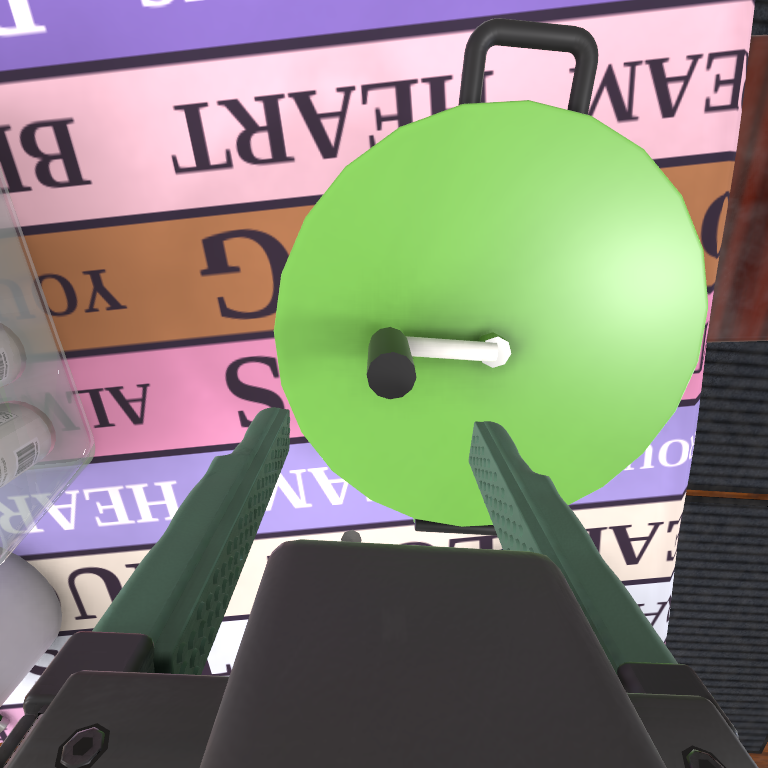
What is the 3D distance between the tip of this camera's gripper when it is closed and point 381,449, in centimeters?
12.0

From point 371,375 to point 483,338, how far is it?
87mm

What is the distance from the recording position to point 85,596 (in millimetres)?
517

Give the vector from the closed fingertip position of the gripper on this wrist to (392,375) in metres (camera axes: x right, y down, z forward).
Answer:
(0.005, -0.023, 0.031)

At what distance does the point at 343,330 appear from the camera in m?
0.26

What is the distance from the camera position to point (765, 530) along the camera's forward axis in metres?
1.40

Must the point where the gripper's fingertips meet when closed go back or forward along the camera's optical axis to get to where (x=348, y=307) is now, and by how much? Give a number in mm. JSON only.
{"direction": "forward", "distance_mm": 87}

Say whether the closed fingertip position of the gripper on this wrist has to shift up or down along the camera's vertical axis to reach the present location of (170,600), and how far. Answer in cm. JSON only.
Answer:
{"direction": "down", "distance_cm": 1.8}

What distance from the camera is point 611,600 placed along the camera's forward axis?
8.6cm

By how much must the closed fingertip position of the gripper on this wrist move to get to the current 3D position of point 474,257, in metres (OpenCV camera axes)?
(0.051, -0.088, 0.079)

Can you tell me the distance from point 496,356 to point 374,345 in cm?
7.3

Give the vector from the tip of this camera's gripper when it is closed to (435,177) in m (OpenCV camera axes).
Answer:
(0.028, -0.126, 0.066)

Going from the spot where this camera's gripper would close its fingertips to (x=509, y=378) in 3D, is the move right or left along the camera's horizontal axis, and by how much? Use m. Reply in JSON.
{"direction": "right", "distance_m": 0.076}

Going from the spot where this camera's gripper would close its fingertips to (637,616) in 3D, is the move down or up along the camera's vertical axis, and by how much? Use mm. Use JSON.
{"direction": "down", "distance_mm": 24}

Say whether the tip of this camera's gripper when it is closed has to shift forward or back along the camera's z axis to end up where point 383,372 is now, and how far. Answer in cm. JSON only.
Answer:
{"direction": "forward", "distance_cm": 3.0}

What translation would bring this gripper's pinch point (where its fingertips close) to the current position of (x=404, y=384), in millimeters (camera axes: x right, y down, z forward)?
(10, -19, 32)

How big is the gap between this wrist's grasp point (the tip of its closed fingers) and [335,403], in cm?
11.1

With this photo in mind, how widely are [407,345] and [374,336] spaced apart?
2.2 cm

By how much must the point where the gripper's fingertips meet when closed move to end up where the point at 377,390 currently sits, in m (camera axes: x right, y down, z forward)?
(-0.002, -0.016, 0.033)

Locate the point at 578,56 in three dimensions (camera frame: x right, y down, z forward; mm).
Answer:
(96, -161, 222)
